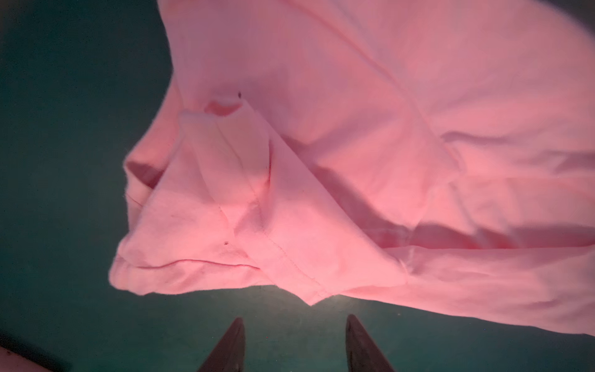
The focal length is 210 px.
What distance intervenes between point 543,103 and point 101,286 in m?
0.368

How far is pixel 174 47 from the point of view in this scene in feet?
0.405

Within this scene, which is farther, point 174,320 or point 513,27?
point 174,320

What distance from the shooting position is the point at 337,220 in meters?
0.133

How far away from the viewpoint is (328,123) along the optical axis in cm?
14.3

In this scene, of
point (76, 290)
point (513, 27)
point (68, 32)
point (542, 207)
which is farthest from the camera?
point (542, 207)

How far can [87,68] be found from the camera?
12.4 cm

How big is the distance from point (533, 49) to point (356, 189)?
0.150 metres

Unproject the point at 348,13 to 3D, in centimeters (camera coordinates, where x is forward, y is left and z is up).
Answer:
(12.6, -3.0, 9.5)

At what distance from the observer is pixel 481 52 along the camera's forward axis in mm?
144

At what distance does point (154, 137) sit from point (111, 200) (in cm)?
5.7

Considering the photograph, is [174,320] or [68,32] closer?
[68,32]

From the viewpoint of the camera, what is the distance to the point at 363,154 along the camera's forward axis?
0.151 metres

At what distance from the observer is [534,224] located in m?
0.195

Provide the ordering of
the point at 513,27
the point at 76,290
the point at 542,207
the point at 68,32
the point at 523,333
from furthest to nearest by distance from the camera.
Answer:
the point at 523,333, the point at 542,207, the point at 76,290, the point at 513,27, the point at 68,32

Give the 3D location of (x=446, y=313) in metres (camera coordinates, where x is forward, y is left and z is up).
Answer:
(0.209, -0.149, -0.119)

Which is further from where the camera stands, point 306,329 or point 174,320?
point 306,329

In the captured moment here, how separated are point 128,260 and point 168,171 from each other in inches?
2.38

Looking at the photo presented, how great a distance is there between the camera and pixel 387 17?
13.1 cm

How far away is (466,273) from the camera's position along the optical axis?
18.4 cm

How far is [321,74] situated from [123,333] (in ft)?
0.841

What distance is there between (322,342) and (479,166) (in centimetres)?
20.7

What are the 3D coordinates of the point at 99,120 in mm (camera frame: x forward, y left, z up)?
(133, 126, 39)
